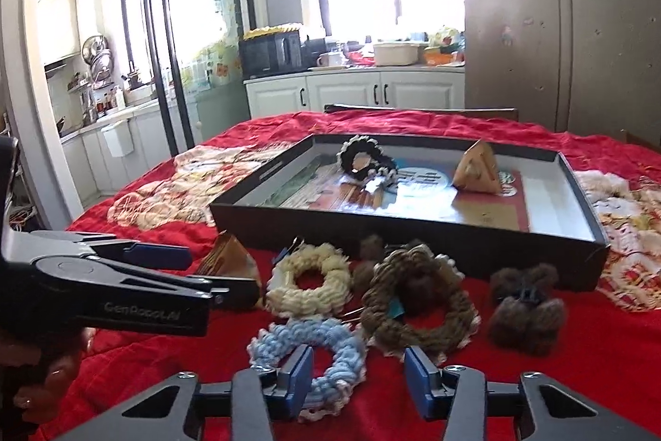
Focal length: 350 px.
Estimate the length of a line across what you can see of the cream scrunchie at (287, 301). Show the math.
Physical size ≈ 5.8 cm
Edge pixels: (268, 282), (351, 278)
Size in pixels = sqrt((351 - 268)^2 + (282 - 278)^2) = 83 px
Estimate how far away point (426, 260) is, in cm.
20.5
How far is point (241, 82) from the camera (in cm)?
206.6
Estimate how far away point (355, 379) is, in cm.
16.4
